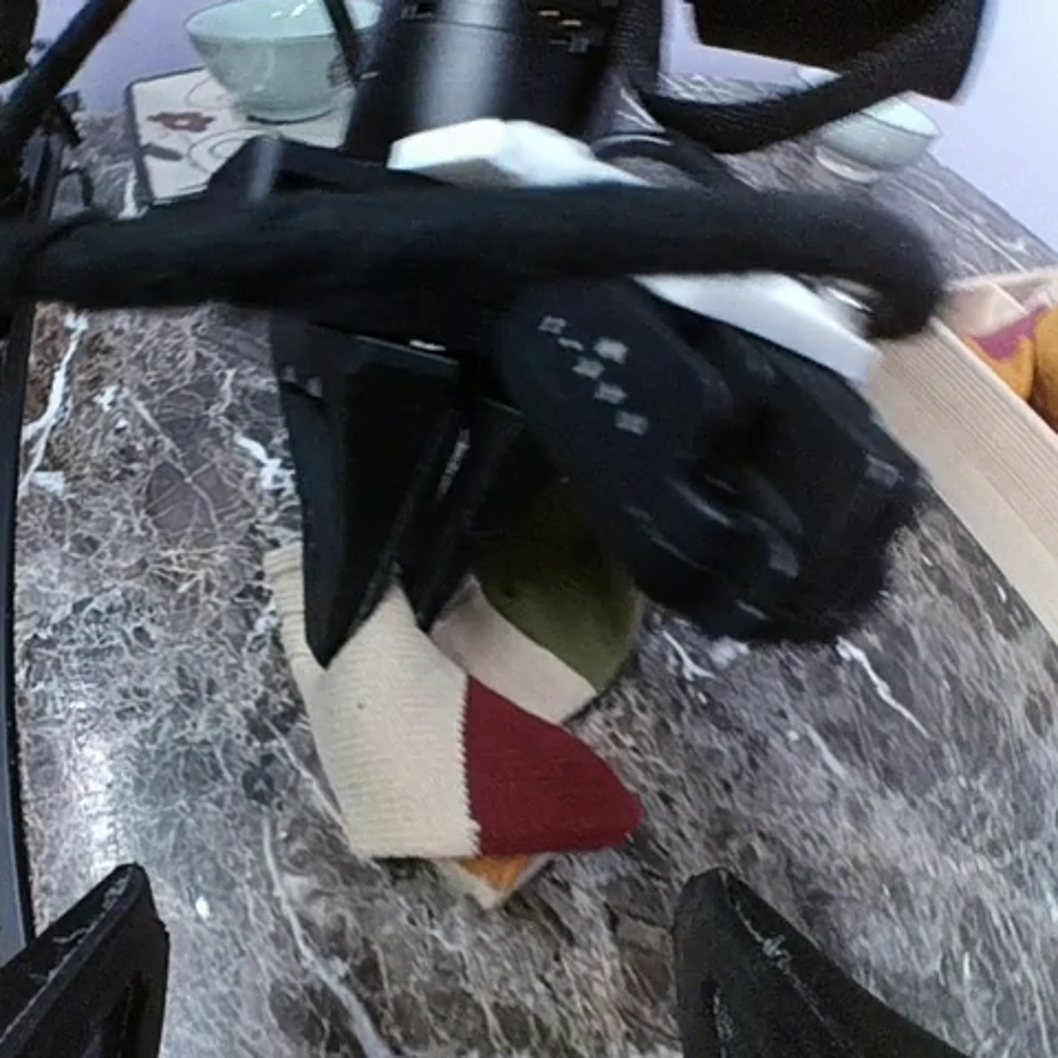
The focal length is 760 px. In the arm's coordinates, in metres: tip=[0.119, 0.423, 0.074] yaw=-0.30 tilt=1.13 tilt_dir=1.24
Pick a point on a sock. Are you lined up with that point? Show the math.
Sock: pixel (441, 770)
Where the gripper would land if it went straight down: (410, 967)
Gap right in the picture ≈ 0.005 m
Gap up in the picture ≈ 0.033 m
Picture right, in the arm's axes = (cos(yaw), sin(yaw)) = (cos(-0.30), sin(-0.30)) = (0.955, -0.296)
Picture up, in the arm's axes = (-sin(yaw), cos(yaw)) = (0.296, 0.955)
Move = gap right × picture right + gap up × picture up = 0.005 × (0.955, -0.296) + 0.033 × (0.296, 0.955) = (0.015, 0.030) m
Goal = tip + move = (0.119, 0.423) + (0.015, 0.030) = (0.134, 0.453) m
Distance to move = √(0.015² + 0.030²) = 0.034 m
Lined up (within 0.02 m)? 0.034 ≥ 0.02, so no
